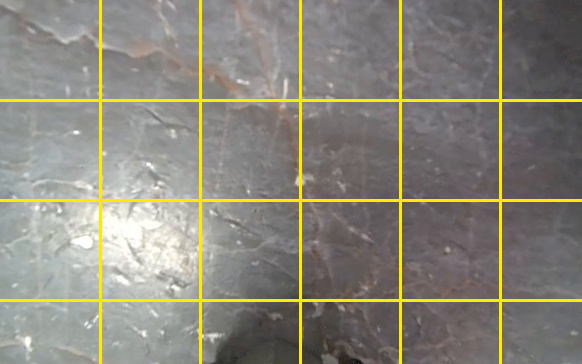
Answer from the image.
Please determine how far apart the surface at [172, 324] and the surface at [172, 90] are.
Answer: 5.7 centimetres
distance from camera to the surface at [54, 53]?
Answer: 7.8 centimetres
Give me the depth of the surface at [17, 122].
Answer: 8.2 centimetres
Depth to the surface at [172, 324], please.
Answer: 9.4 centimetres
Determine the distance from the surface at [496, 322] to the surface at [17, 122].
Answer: 12.8 centimetres
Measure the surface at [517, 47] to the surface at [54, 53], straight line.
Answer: 10.2 centimetres
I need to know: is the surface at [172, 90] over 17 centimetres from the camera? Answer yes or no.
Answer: no
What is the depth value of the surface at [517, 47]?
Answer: 7.7 centimetres
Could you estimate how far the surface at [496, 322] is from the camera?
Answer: 9.2 centimetres
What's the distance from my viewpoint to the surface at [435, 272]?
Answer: 8.9 centimetres
